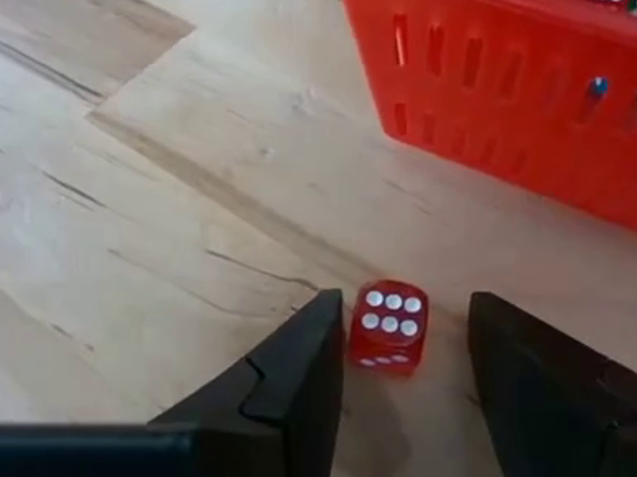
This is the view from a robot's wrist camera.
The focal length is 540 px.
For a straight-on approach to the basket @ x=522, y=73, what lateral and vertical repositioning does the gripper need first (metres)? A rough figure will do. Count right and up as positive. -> (0.02, 0.05)
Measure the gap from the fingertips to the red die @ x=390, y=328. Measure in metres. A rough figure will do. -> 0.01
